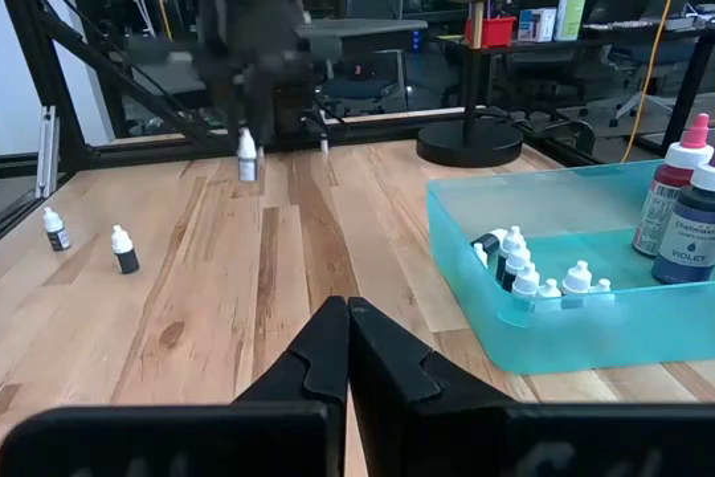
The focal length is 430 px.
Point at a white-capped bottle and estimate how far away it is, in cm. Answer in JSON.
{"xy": [53, 224], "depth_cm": 46.6}
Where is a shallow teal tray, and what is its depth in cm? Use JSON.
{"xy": [650, 323], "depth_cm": 25.8}
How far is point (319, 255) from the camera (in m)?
0.428
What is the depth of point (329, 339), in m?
0.079
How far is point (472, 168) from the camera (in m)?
0.600
